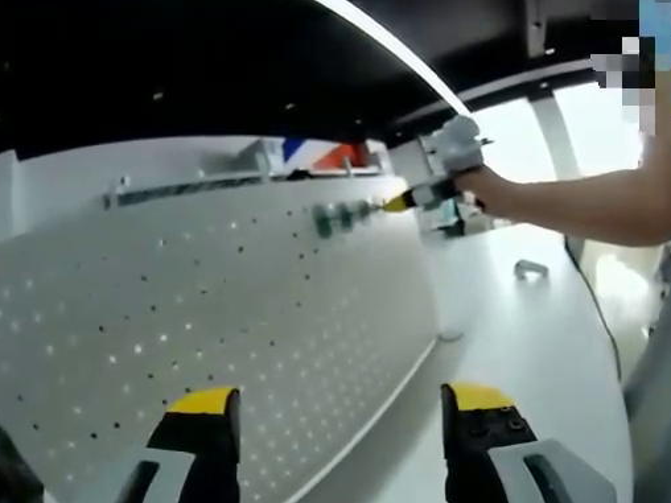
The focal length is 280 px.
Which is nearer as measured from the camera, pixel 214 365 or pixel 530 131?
pixel 214 365

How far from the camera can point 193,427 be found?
0.073 m

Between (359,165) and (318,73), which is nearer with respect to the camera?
(318,73)

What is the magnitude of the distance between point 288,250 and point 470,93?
17.668 ft

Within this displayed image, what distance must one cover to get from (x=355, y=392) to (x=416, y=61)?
10.733ft

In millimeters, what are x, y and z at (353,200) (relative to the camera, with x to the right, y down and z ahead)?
(27, -79, 427)

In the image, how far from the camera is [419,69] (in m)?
2.691

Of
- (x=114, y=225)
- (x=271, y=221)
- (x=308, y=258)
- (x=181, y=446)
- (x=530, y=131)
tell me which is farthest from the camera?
(x=530, y=131)

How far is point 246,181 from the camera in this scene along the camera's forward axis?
8.913ft

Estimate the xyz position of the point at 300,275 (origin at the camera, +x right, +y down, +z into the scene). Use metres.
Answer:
(-0.041, 0.027, 0.324)

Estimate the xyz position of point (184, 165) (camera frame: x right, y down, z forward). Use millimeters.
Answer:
(-1582, -905, 2547)

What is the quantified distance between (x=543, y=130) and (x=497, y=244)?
15.329 ft

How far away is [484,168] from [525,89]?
584.1 centimetres

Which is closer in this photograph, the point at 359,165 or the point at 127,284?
the point at 127,284

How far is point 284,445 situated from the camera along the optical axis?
25.8 centimetres

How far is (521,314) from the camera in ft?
1.776

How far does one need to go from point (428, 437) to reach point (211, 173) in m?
3.093

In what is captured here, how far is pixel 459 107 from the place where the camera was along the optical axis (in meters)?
4.263

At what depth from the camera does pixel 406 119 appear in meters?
4.823

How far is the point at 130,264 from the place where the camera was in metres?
0.185

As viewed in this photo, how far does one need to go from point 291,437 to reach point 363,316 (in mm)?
201

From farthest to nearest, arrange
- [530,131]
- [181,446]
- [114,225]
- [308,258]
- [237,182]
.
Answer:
[530,131] > [237,182] > [308,258] > [114,225] > [181,446]

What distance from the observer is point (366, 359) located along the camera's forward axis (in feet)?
1.282
